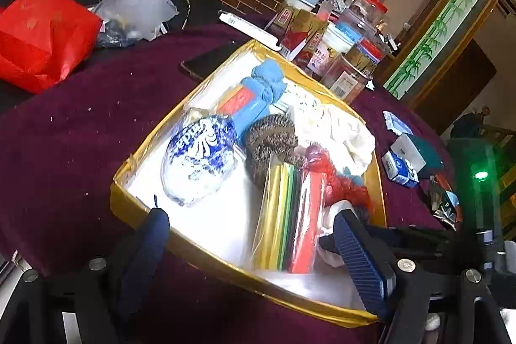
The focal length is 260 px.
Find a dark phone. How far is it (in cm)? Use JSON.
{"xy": [205, 61], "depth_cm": 34.6}
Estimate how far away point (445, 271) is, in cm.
10.1
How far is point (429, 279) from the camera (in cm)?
6.2
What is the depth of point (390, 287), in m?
0.065
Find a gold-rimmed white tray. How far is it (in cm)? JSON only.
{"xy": [121, 188], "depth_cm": 12.2}
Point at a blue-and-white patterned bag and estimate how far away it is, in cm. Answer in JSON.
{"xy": [199, 159], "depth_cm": 18.0}
